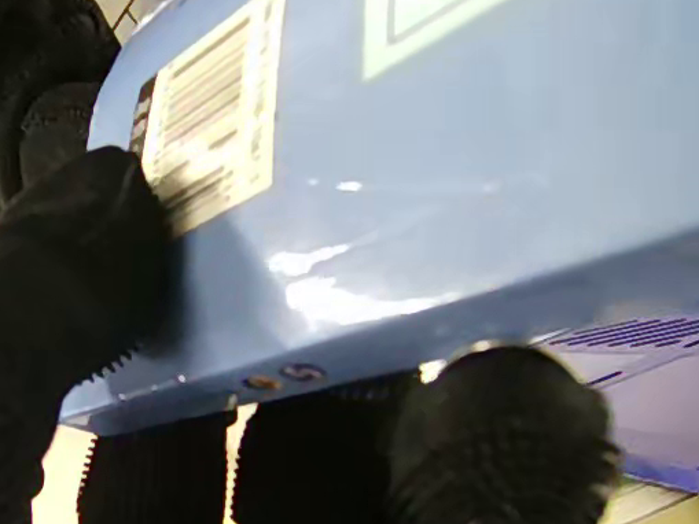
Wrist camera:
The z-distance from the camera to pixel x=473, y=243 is 7.9 cm.
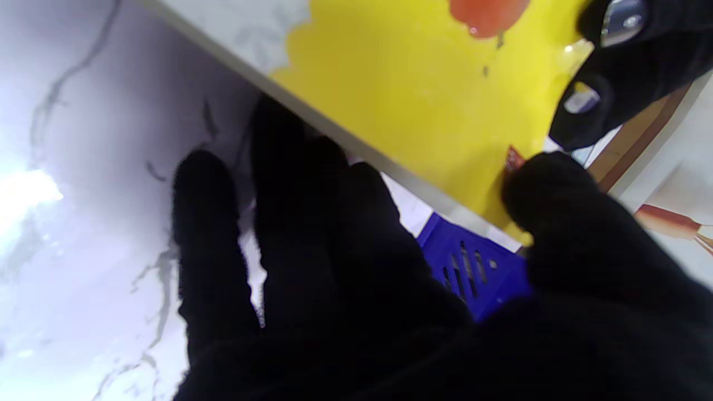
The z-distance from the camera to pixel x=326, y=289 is 8.2 cm.
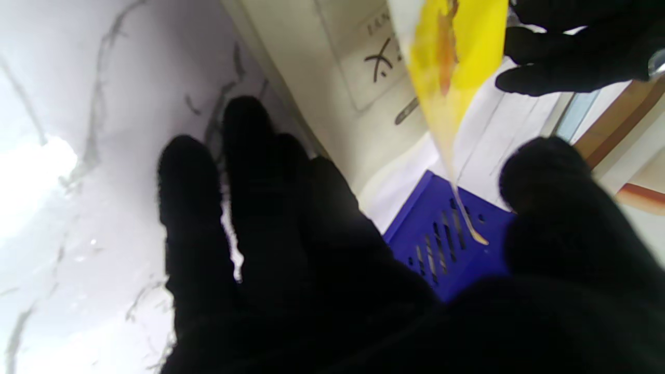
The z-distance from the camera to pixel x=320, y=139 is 14.2 cm.
